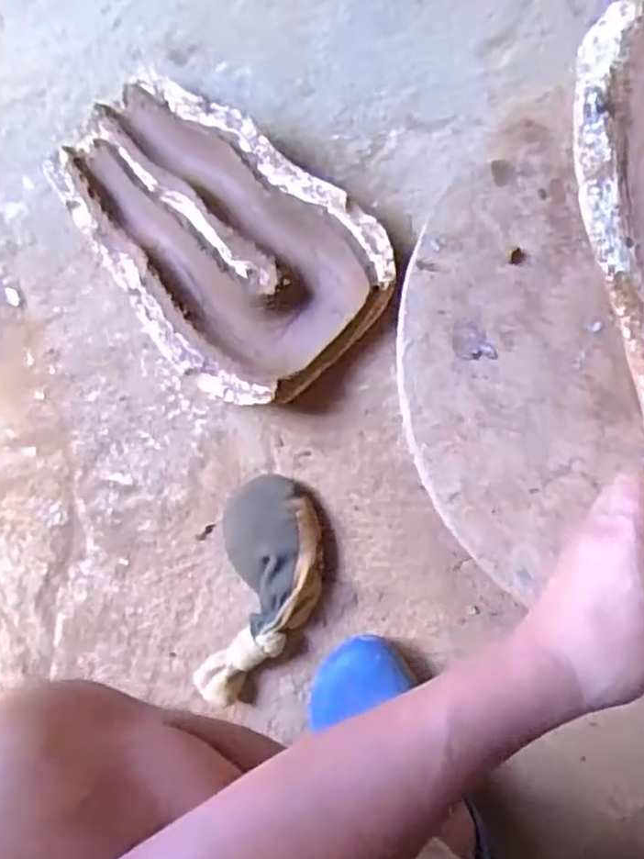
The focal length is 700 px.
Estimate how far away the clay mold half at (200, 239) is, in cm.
70.1
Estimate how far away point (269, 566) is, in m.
0.66
